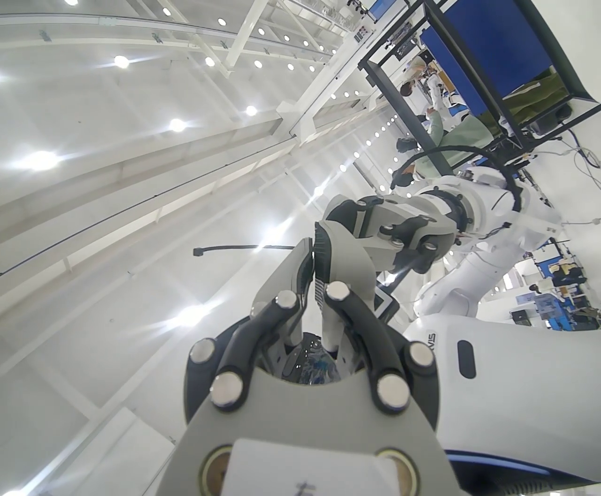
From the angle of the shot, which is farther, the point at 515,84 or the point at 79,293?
the point at 79,293

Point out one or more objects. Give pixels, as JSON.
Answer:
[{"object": "zip tie", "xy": [234, 246]}]

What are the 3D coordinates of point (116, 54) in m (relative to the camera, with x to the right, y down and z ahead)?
(-3.332, -3.237, 3.481)

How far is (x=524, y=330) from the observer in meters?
0.349

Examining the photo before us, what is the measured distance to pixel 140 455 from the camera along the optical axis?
2.751 m

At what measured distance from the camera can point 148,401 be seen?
3.166m

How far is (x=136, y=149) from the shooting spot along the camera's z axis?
3.488 meters

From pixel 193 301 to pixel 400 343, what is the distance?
4.582 metres

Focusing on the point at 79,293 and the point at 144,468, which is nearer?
the point at 144,468

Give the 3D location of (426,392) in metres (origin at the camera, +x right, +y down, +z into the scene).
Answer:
(0.034, 0.044, 0.062)

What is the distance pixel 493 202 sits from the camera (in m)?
0.265

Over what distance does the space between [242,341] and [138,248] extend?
4.828 m

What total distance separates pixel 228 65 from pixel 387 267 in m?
6.167

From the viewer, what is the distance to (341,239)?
4.34 inches

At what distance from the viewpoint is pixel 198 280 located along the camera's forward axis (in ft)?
13.592

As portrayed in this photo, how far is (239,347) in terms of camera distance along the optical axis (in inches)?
2.78

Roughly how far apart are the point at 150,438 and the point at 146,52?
21.110 ft

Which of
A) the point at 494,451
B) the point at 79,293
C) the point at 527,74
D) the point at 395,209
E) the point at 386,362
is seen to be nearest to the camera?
the point at 386,362
